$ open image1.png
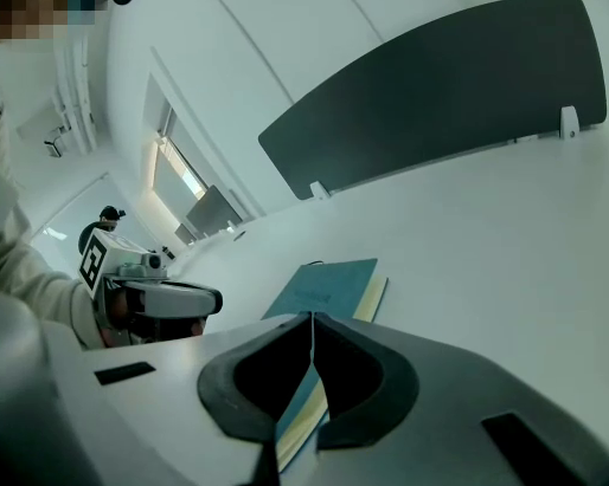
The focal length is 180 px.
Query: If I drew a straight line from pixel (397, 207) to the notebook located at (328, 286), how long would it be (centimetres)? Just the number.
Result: 20.1
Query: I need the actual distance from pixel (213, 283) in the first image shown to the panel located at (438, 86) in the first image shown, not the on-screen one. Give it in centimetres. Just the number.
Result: 73.0
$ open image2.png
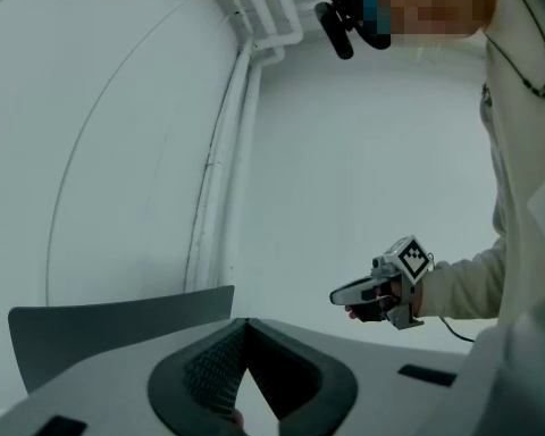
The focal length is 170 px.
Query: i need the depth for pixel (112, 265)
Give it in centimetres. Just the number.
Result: 36.1
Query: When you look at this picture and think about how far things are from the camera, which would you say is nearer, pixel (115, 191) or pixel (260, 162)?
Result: pixel (115, 191)
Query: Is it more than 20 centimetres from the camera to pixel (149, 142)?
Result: Yes
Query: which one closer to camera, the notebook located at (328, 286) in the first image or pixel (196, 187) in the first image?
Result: notebook located at (328, 286) in the first image
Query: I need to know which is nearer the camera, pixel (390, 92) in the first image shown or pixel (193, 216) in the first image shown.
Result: pixel (390, 92) in the first image shown
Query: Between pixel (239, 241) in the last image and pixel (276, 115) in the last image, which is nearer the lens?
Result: pixel (239, 241) in the last image
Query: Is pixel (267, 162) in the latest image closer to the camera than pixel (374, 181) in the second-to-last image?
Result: No
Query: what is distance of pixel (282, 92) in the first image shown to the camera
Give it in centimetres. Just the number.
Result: 43.8
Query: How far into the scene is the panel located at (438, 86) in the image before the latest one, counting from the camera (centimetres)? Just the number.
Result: 19.3
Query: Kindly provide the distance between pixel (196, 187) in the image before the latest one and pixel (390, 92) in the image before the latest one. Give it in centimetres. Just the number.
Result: 166.7
